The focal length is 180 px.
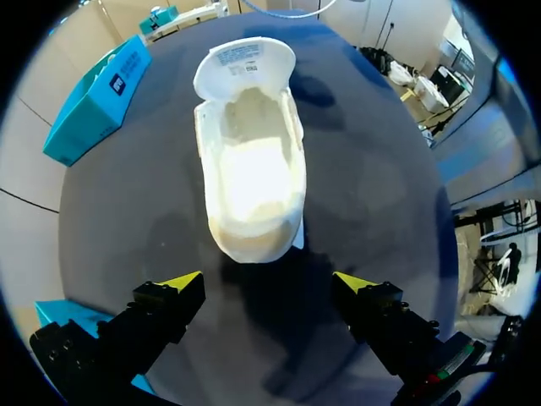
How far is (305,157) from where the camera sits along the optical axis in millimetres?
235

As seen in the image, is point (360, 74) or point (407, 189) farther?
point (360, 74)

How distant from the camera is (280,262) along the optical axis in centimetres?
20.6

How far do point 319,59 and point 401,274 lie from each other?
454mm

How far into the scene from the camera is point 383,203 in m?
0.21

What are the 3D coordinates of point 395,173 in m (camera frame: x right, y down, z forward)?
(0.196, -0.052, 0.224)

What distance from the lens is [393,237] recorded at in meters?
0.20

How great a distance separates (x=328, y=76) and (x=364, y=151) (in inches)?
7.42

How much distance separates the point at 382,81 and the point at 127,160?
0.57m

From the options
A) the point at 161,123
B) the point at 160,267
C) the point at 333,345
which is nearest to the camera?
the point at 333,345

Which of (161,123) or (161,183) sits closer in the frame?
(161,183)

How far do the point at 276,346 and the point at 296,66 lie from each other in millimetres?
491

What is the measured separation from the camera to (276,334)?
18.5 centimetres

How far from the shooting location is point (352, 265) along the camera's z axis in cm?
20.0

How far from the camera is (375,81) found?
0.28 m

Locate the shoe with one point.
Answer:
(249,170)

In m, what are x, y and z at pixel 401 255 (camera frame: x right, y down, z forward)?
(0.190, 0.070, 0.197)

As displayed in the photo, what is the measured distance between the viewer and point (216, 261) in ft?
0.69
